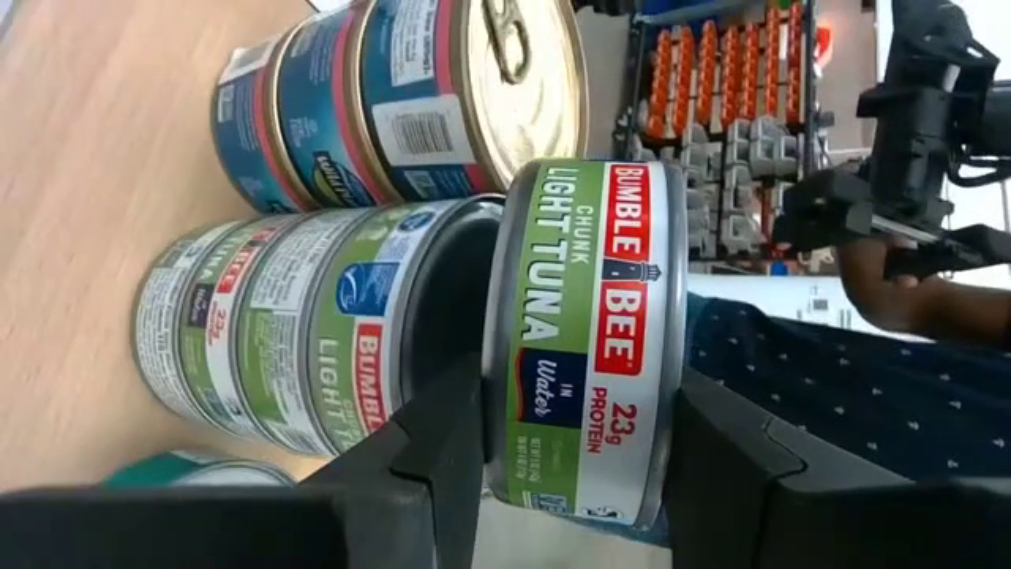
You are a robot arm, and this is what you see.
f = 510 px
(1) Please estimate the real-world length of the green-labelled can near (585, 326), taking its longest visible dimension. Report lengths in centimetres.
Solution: 6.9 cm.
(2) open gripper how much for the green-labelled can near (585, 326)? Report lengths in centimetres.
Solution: 3.4 cm.
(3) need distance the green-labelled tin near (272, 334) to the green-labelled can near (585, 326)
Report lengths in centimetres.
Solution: 8.9 cm.
